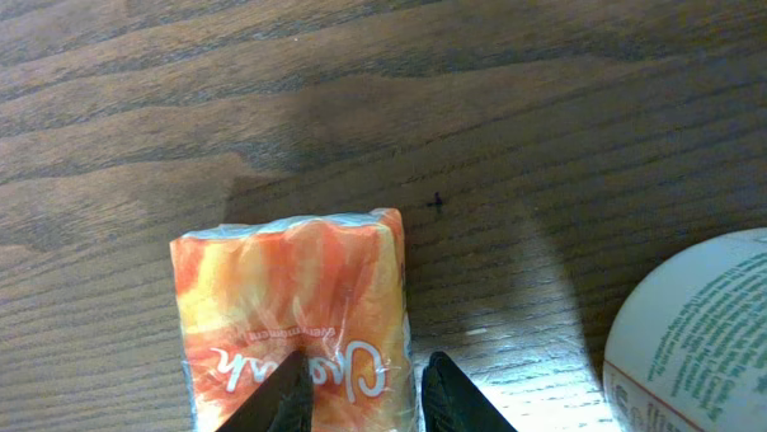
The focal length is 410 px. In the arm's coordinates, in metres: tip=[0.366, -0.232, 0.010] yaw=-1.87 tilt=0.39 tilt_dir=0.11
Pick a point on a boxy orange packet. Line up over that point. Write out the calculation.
Boxy orange packet: pixel (288, 283)
Where the gripper would land: (360, 375)
Error right in the picture ≈ -0.014 m
Error up in the picture ≈ 0.023 m
Picture right, in the arm's axes = (cos(yaw), sin(yaw)) = (cos(-1.87), sin(-1.87)) = (-0.295, -0.956)
Picture up, in the arm's axes = (-sin(yaw), cos(yaw)) = (0.956, -0.295)
Move = error right * picture right + error up * picture up = -0.014 * (-0.295, -0.956) + 0.023 * (0.956, -0.295) = (0.026, 0.007) m
New position = tip + move = (0.366, -0.232) + (0.026, 0.007) = (0.392, -0.225) m
Length of the move = sqrt(0.026^2 + 0.007^2) = 0.027 m
Lined up already (within 0.02 m)? 0.027 >= 0.02, so no
